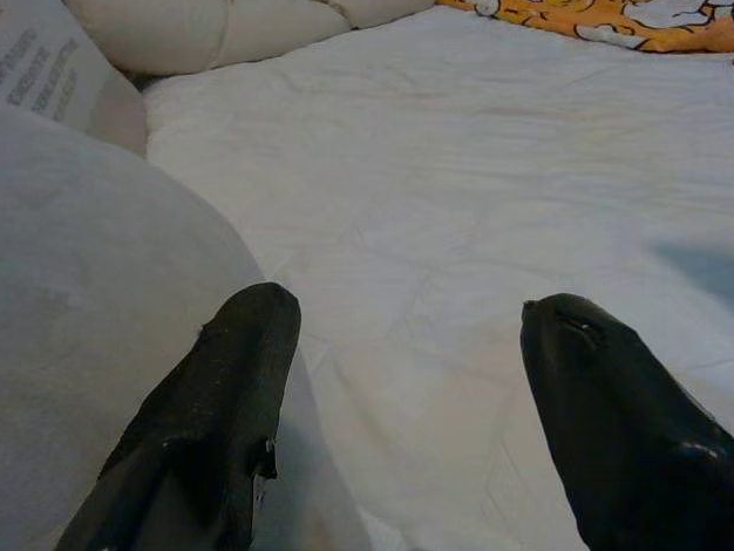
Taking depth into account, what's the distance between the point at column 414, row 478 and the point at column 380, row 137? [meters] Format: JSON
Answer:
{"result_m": 0.449}
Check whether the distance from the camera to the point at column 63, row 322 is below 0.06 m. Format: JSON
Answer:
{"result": false}
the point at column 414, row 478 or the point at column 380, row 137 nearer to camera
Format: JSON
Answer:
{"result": "point at column 414, row 478"}
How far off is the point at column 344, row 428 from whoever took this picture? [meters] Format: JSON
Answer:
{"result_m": 0.300}
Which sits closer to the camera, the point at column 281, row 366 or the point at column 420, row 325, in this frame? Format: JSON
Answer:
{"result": "point at column 281, row 366"}
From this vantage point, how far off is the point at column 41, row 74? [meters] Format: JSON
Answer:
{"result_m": 0.557}
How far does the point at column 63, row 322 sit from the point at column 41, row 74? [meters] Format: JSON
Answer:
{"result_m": 0.567}
